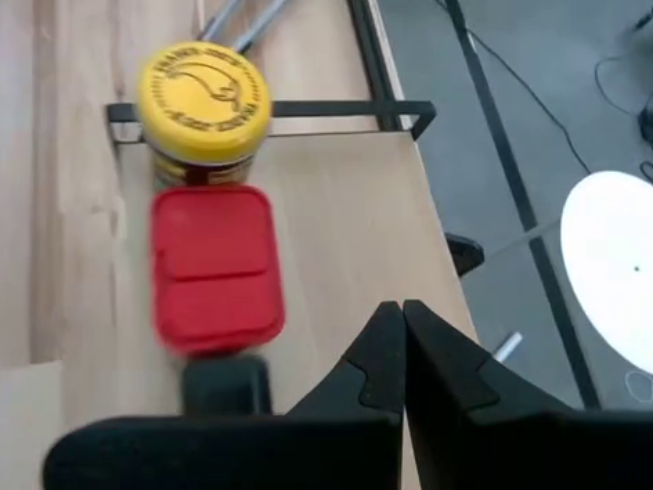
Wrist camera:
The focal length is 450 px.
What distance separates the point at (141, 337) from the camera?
0.376m
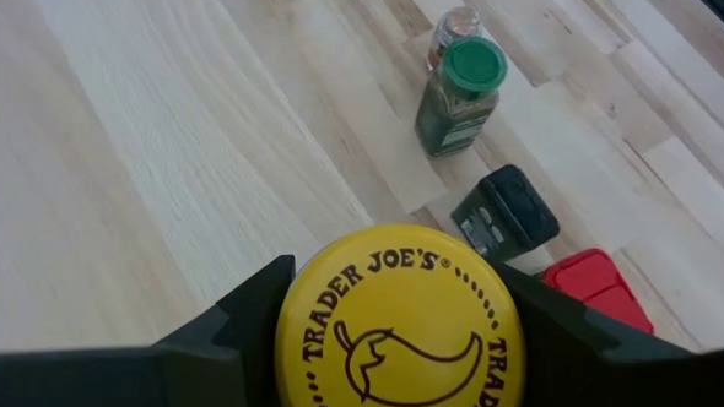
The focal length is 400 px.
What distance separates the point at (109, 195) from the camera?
0.192m
